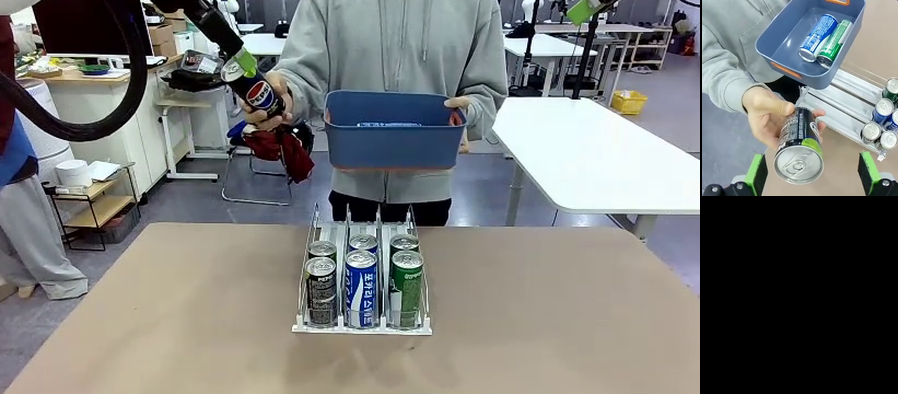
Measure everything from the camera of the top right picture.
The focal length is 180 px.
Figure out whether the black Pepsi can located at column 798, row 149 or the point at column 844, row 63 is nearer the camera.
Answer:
black Pepsi can located at column 798, row 149
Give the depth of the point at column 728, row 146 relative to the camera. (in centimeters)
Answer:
170
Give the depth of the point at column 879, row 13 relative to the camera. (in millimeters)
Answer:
723
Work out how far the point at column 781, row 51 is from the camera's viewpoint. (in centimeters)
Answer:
47
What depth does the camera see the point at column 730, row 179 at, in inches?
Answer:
61
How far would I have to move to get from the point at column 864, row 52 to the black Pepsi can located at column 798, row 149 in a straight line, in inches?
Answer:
24
